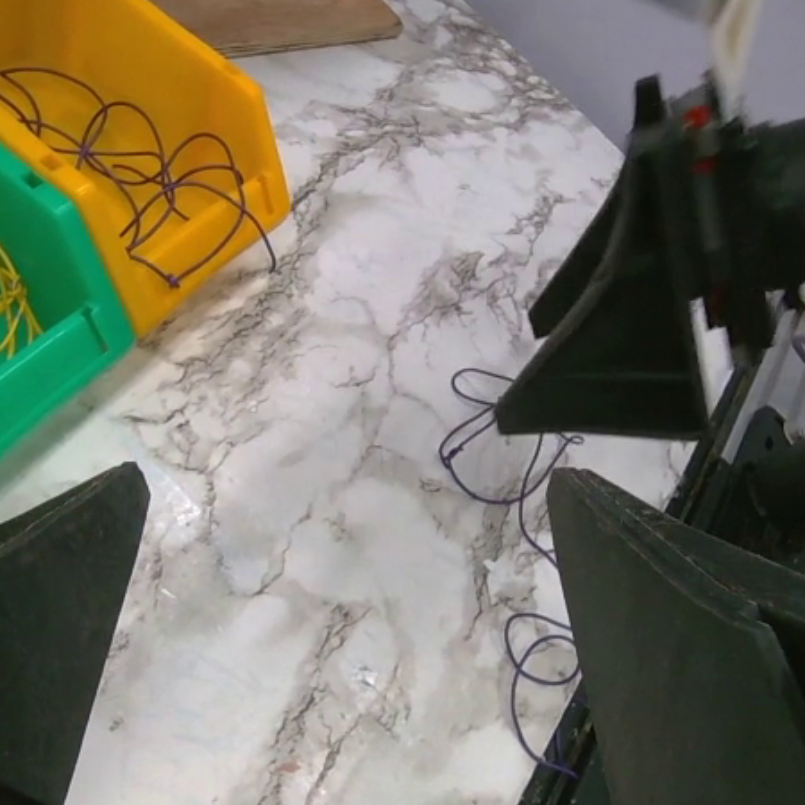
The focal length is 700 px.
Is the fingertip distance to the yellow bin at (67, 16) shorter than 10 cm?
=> nope
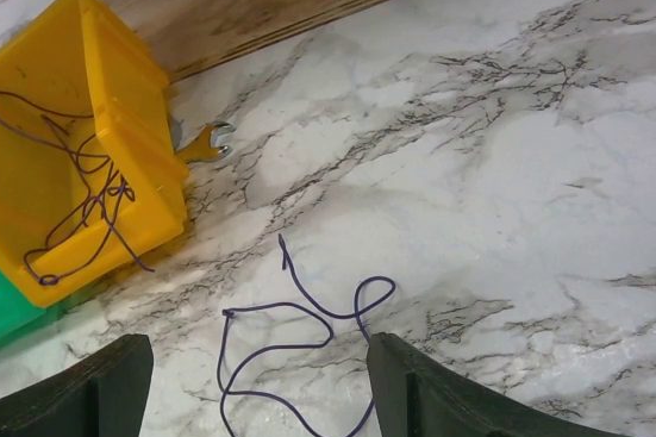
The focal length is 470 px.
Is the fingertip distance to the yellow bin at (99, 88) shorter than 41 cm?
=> yep
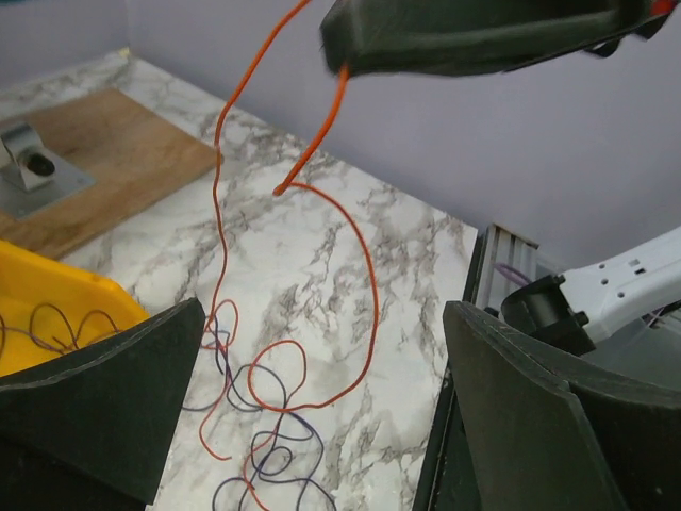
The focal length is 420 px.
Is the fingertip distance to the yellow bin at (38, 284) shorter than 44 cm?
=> yep
